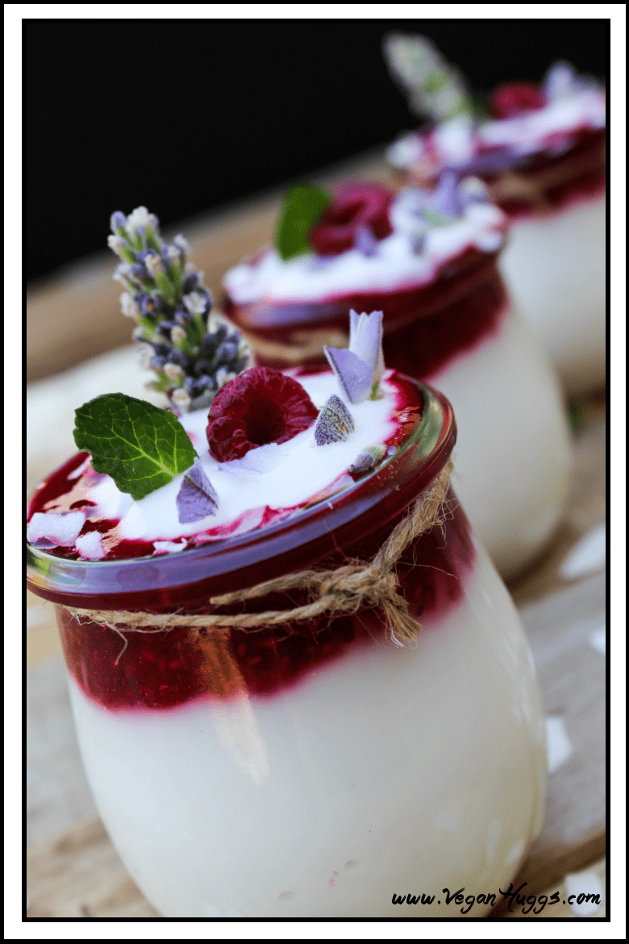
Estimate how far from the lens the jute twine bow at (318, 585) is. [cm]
About 21.8cm from the camera.
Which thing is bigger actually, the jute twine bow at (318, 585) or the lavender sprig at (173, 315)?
Probably the jute twine bow.
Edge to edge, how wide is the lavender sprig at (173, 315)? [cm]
1.4cm or so.
